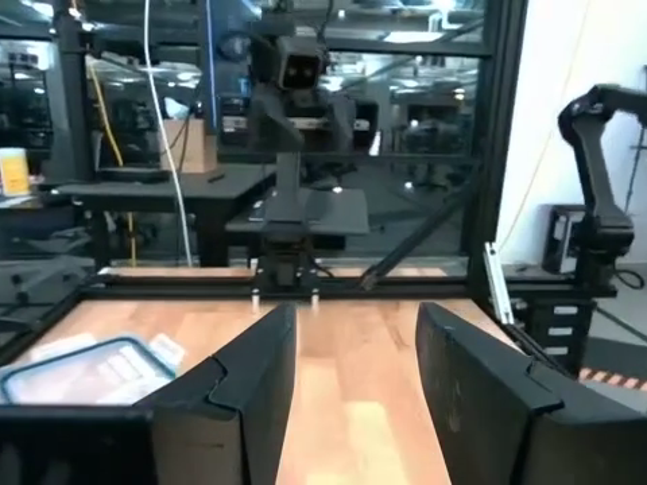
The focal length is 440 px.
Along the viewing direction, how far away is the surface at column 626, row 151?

3.34 m.

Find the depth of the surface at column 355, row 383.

0.55 m.

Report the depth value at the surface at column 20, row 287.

2.72 m.

